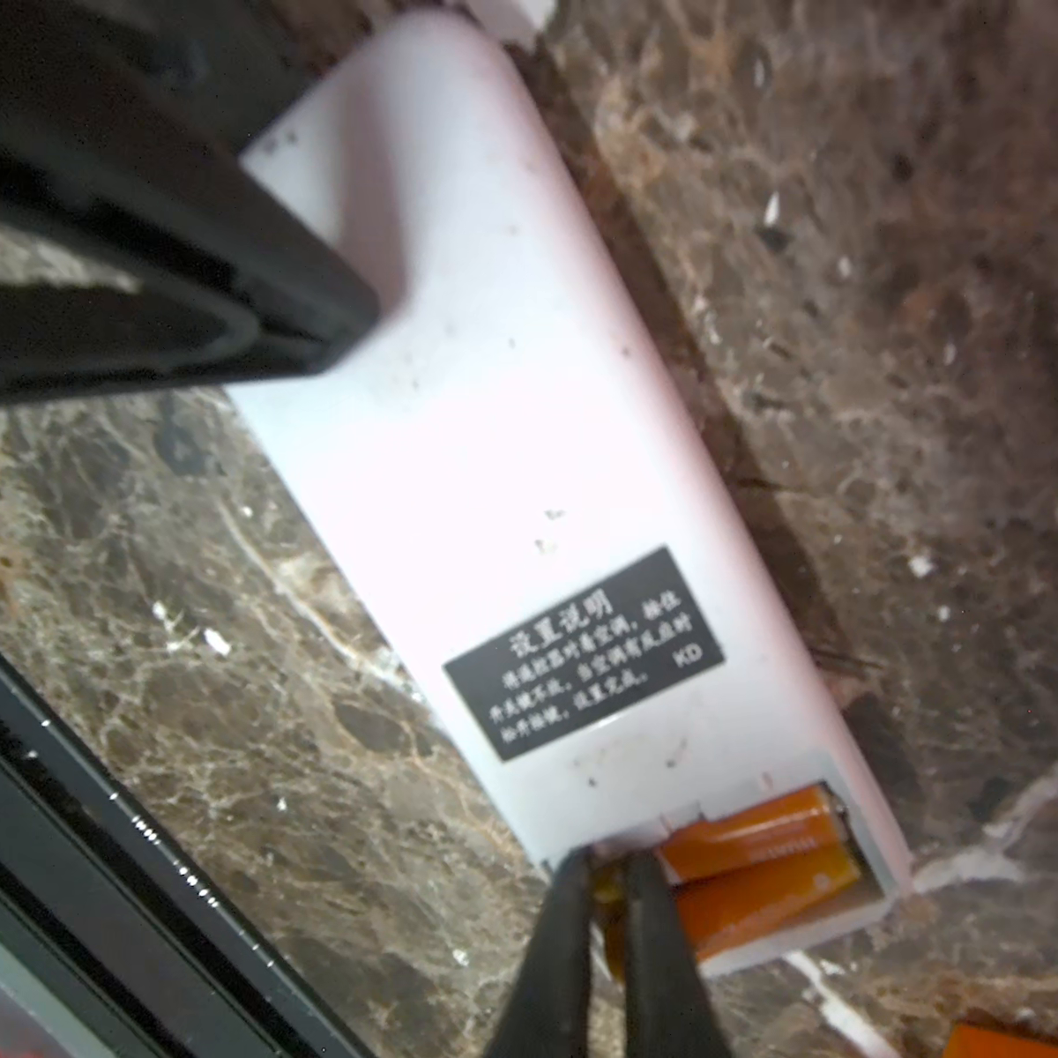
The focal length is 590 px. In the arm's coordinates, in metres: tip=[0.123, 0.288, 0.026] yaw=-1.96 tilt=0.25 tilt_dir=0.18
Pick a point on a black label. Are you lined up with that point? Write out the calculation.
Black label: at (624, 637)
Spot straight below the gripper: (608, 817)
Offset right in the image: about 0.004 m
Offset up in the image: about 0.042 m
Image right, in the arm's axes = (cos(yaw), sin(yaw)) = (cos(-1.96), sin(-1.96)) = (-0.379, -0.925)
Image up, in the arm's axes = (-sin(yaw), cos(yaw)) = (0.925, -0.379)
Move = offset right * image right + offset up * image up = 0.004 * (-0.379, -0.925) + 0.042 * (0.925, -0.379) = (0.037, -0.020) m
Target = tip + move = (0.123, 0.288) + (0.037, -0.020) = (0.160, 0.268) m
Length of the move = sqrt(0.037^2 + (-0.020)^2) = 0.042 m
Lined up (within 0.02 m)? 0.042 >= 0.02, so no
